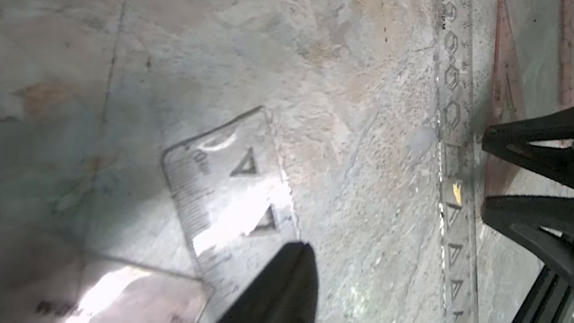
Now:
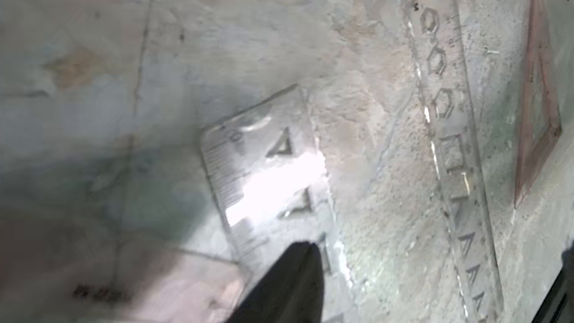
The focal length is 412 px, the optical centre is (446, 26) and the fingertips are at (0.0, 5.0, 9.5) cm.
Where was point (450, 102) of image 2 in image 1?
[415, 120]
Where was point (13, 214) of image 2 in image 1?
out of view
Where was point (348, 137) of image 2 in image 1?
[312, 157]
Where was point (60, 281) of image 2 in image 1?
[24, 297]
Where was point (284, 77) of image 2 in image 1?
[249, 100]
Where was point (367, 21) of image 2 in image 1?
[332, 45]
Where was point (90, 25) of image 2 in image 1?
[59, 55]
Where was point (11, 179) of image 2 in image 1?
out of view
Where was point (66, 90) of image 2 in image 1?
[35, 115]
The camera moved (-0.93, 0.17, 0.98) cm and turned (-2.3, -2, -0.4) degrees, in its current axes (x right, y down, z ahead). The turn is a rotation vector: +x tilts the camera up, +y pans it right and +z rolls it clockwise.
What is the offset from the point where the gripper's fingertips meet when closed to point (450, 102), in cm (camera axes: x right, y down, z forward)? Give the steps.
Same point in image 1: (415, 120)
Lens distortion: small
With the camera's turn undone = (415, 120) rotated by (2.3, 2, 0.4) degrees = (429, 102)
Shift in x = 429 − 450 = -21 px
Pixels from centre = 429 − 446 = -17 px
Depth = (focal length × move right − pixels from centre × move ahead) ÷ shift = (412 × (-0.93) − (-17) × 0.98) ÷ (-21) = (-383.16 − (-16.66)) ÷ (-21) = -366.5 ÷ (-21) = 17.5 cm
Right of the camera ≈ 0.2 cm
Down from the camera ≈ 3.0 cm
From the fingertips = (right, down, depth) − fingertips = (0.2, 3.0, 17.5) − (0.0, 5.0, 9.5) = (0.2, -2.0, 8.0) cm
Between the fingers? no
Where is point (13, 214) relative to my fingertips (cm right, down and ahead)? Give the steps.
Same point in image 1: out of view, so can't triangulate
Depth by eye ≈ 7.8 cm
Right of the camera ≈ -8.3 cm
Down from the camera ≈ 3.3 cm
From the fingertips = (right, down, depth) − fingertips = (-8.3, 3.3, 7.8) − (0.0, 5.0, 9.5) = (-8.3, -1.7, -1.7) cm
Between the fingers? no
